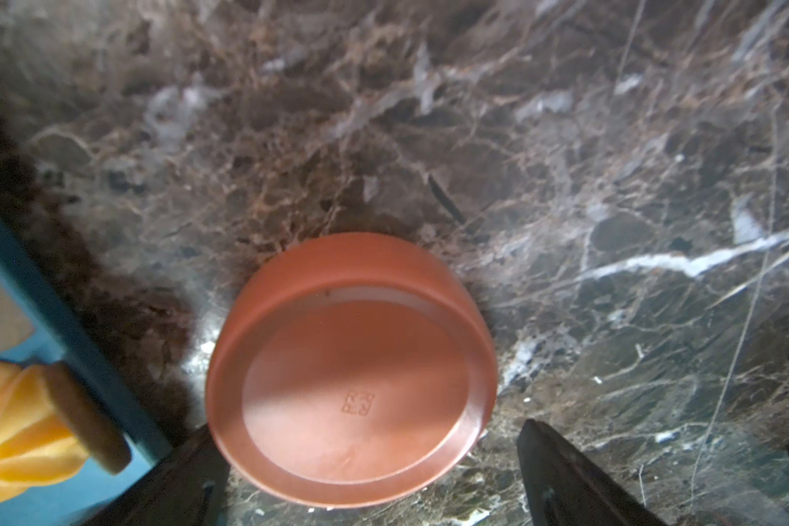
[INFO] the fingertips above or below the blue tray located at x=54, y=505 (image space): Above
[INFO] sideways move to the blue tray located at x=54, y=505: Left: 11.0 cm
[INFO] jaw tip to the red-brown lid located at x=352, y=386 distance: 3.0 cm
